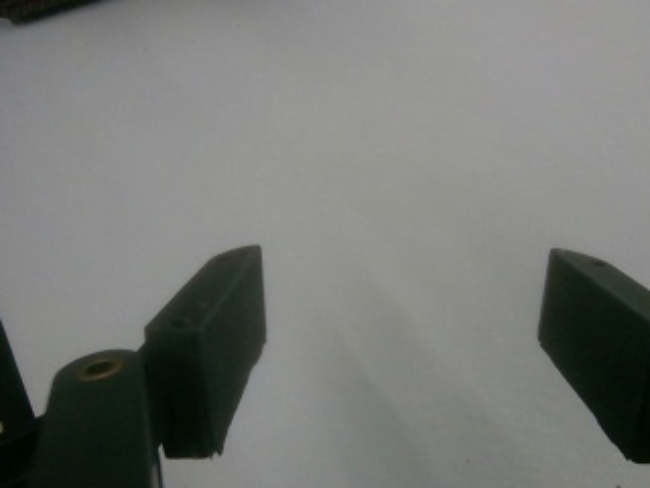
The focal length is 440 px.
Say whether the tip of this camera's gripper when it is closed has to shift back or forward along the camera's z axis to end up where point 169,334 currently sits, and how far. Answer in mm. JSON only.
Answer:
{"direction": "back", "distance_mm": 42}

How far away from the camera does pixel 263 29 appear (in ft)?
0.993

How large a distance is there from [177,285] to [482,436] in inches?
5.55

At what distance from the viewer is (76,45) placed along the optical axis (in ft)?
0.973

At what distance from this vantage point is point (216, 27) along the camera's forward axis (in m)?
0.305

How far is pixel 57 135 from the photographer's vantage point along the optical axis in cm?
25.4

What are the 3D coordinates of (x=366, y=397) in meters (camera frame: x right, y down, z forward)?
(0.017, 0.060, 0.173)

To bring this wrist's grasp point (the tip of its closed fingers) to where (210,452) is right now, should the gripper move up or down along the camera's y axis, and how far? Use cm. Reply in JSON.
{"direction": "down", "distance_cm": 2.7}

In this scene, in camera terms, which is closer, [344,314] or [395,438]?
[395,438]

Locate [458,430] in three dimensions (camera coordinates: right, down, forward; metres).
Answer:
(0.051, 0.071, 0.164)

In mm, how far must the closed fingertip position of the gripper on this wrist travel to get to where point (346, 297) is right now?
86

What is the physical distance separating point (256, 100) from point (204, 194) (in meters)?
0.072

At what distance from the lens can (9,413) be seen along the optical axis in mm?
176

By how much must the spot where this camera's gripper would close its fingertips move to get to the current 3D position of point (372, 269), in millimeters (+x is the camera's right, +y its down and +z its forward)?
(4, 5, 91)

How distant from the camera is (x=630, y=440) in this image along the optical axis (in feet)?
0.221

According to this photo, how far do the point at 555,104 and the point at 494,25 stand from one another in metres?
0.083

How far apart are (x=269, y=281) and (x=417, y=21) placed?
0.717ft

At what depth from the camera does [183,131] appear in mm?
253

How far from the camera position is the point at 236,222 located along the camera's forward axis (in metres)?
0.218

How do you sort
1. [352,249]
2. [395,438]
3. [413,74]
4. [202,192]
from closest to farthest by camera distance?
[395,438], [352,249], [202,192], [413,74]

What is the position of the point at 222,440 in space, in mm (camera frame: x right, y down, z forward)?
(-17, 33, 76)

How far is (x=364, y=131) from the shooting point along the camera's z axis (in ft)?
0.815

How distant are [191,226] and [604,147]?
0.742ft

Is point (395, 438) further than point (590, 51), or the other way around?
point (590, 51)

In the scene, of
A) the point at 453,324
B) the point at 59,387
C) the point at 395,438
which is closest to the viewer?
the point at 59,387

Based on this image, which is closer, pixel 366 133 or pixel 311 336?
pixel 311 336

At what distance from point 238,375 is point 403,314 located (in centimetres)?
11.7
